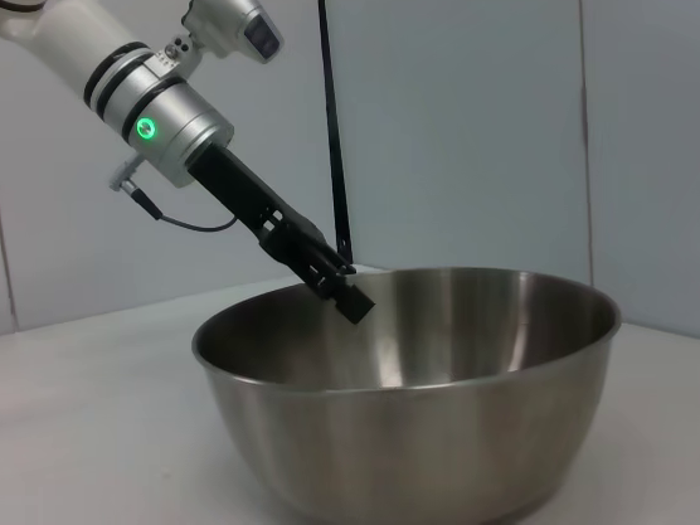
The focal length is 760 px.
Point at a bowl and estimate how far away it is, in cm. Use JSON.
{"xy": [441, 411], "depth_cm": 30.8}
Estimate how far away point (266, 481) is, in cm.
36.5
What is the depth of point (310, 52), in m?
0.973
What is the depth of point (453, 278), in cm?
49.5
